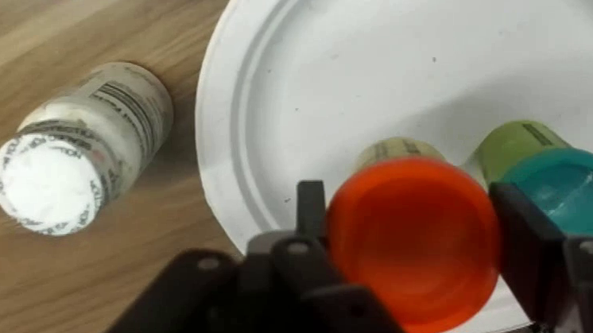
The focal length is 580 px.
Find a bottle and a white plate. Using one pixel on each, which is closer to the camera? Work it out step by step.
Bottle: at (79, 152), depth ≈ 19.6 cm
White plate: at (471, 3), depth ≈ 24.7 cm
Comparison: 19.6 < 24.7
Closer to the camera: bottle
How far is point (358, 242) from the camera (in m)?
0.16
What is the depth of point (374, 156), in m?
0.19
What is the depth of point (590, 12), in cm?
24.4
